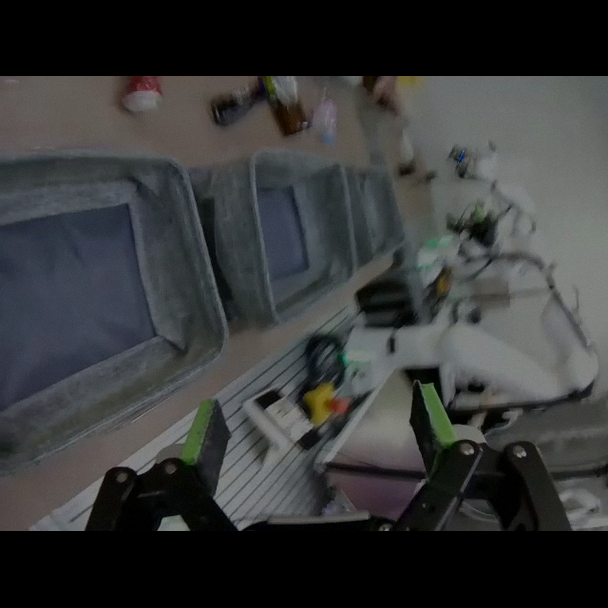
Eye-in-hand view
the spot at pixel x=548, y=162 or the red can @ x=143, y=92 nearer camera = red can @ x=143, y=92
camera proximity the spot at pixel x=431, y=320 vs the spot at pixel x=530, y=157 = spot at pixel x=431, y=320
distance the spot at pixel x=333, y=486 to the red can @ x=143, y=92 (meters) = 0.85
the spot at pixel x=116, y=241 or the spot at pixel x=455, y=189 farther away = spot at pixel x=455, y=189
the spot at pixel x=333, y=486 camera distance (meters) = 0.76
